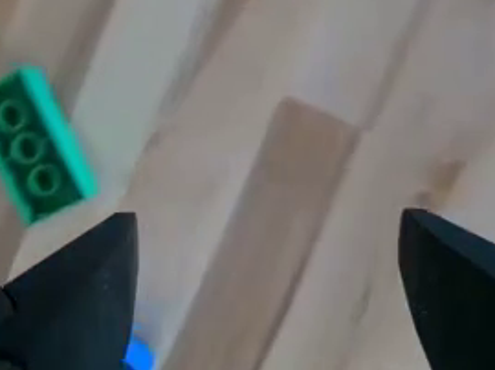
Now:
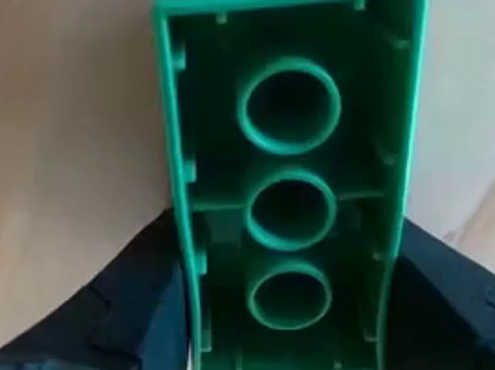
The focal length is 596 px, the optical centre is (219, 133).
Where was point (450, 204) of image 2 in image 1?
[130, 155]
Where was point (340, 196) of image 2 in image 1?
moved
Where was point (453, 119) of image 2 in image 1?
[126, 119]
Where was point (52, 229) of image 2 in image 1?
out of view
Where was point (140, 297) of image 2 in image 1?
on the gripper
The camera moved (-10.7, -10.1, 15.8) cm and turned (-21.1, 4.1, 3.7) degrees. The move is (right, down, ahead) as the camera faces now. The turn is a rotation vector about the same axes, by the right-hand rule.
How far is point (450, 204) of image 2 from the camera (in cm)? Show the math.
Match in image 1: (130, 155)
Lens distortion: small
Corrected for the turn = (130, 155) rotated by (21.1, -4.1, -3.7) degrees = (73, -65)
Shift in x = 73 − 450 = -377 px
Pixels from centre = 73 − 219 = -146 px
Depth = (focal length × move right − pixels from centre × move ahead) ÷ shift = (596 × (-10.7) − (-146) × 15.8) ÷ (-377) = (-6377.2 − (-2306.8)) ÷ (-377) = -4070.4 ÷ (-377) = 10.8 cm
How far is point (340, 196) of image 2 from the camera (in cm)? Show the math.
Match in image 1: it moved, so can't triangulate
Estimated depth ≈ 8.1 cm
